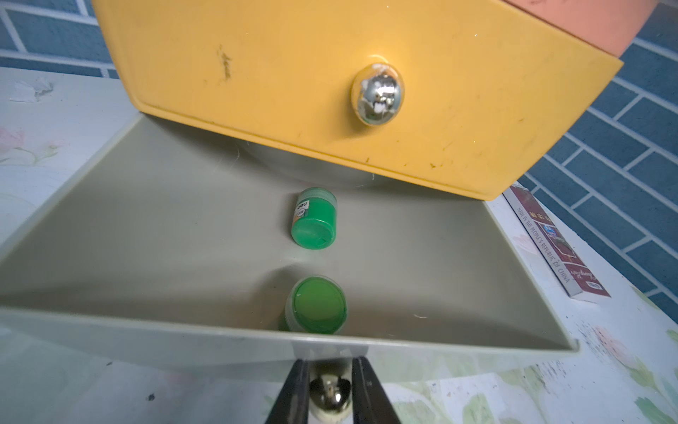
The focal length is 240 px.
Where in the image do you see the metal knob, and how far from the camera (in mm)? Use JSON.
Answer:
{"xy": [330, 398], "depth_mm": 86}

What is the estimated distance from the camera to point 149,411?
0.401 ft

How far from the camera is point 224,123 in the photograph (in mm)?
112

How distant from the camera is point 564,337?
0.101 m

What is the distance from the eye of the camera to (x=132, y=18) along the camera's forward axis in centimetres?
8.7

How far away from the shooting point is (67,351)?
0.127 metres

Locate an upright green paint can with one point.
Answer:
(317,308)

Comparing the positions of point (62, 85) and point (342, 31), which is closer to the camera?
point (342, 31)

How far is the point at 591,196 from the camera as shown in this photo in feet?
1.384

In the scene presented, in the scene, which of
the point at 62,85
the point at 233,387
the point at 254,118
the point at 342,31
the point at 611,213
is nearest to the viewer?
the point at 342,31

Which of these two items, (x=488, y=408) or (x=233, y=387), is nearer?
(x=233, y=387)

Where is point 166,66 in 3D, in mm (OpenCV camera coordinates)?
(-68, -62, 98)

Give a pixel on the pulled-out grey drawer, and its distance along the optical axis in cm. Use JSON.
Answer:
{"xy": [147, 227], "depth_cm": 11.8}

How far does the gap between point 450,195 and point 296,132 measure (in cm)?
11.3

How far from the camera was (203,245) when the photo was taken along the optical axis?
0.141 m

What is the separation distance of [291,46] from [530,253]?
1.271 ft

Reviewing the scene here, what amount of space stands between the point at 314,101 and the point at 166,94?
6.5 cm

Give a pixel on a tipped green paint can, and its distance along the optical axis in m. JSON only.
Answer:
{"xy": [314, 220], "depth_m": 0.156}

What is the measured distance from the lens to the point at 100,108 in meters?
0.246

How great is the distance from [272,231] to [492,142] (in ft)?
0.461

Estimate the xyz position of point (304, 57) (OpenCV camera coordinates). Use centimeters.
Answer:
(-1.1, -6.3, 9.5)
